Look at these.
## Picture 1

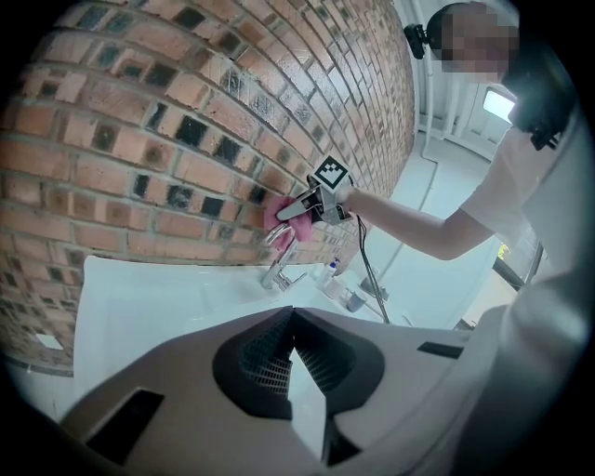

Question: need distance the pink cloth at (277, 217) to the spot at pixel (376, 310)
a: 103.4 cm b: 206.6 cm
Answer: a: 103.4 cm

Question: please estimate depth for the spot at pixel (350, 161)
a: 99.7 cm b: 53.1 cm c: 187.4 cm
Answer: b: 53.1 cm

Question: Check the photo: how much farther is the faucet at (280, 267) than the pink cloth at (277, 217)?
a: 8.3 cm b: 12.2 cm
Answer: b: 12.2 cm

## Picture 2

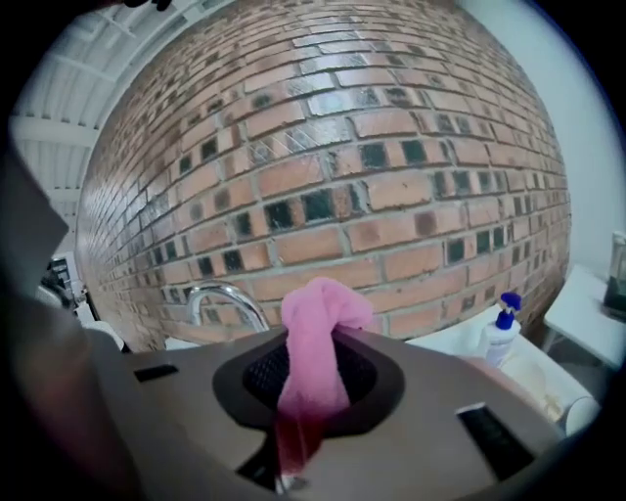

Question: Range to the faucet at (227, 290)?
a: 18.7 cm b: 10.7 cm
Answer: a: 18.7 cm

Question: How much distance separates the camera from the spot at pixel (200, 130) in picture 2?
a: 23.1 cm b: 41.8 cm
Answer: a: 23.1 cm

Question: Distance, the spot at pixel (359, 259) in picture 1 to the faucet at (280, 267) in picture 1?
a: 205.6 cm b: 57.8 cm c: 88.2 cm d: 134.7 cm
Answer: d: 134.7 cm

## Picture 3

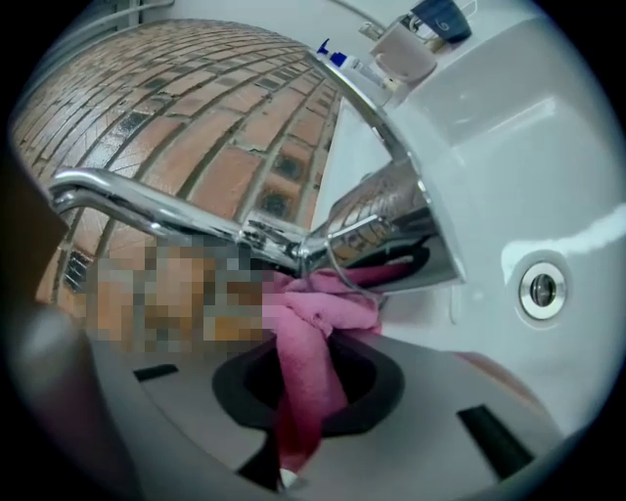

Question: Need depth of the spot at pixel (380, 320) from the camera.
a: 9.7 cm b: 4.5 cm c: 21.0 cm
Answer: a: 9.7 cm

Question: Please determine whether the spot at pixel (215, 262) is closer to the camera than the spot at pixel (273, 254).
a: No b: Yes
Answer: a: No

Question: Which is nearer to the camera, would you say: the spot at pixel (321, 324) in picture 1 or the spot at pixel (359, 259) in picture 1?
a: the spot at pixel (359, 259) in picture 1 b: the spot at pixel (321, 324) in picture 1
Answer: b: the spot at pixel (321, 324) in picture 1

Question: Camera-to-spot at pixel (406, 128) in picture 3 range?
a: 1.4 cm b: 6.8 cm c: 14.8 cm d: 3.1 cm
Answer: c: 14.8 cm

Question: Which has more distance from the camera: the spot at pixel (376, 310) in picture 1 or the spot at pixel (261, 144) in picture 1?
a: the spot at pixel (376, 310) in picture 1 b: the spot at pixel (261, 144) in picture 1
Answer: a: the spot at pixel (376, 310) in picture 1

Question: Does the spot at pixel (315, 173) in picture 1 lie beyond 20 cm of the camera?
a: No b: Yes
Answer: b: Yes

